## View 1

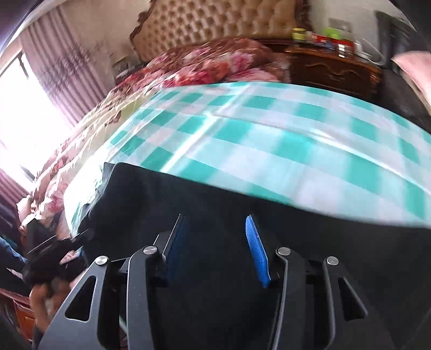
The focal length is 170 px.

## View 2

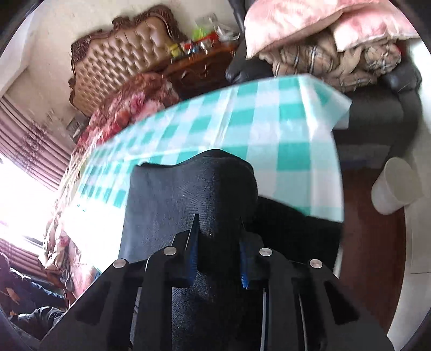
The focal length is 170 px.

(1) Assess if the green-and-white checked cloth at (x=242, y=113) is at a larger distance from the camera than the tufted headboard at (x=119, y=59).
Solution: no
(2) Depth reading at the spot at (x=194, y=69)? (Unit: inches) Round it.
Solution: 36
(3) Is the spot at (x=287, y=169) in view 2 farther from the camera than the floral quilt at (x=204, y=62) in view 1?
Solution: no
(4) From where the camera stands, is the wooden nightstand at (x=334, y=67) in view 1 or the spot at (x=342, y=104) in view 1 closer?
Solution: spot at (x=342, y=104) in view 1
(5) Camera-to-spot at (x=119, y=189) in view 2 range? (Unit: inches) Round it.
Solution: 18
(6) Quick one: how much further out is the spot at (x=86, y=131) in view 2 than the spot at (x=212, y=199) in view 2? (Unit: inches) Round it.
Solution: 48
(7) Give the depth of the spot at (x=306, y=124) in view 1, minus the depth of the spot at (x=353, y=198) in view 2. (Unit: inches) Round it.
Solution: -16
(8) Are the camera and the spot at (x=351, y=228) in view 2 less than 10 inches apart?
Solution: no
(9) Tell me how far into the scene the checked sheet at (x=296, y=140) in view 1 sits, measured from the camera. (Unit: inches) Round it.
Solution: 9
